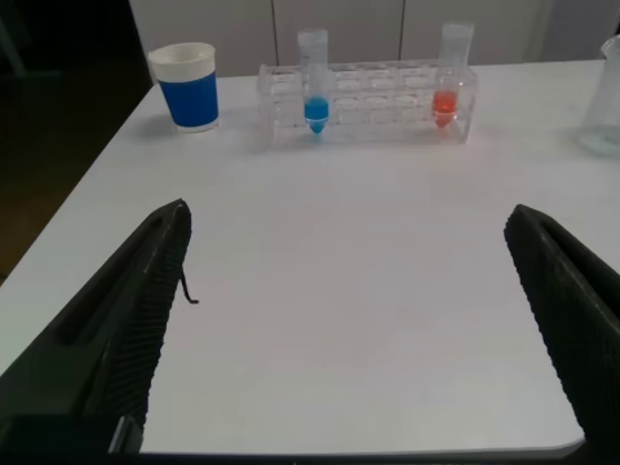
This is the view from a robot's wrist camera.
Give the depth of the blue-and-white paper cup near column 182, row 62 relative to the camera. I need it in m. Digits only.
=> 0.468
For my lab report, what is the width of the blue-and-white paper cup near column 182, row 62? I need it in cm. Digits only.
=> 6.2
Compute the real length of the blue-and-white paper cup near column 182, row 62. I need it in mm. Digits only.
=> 105
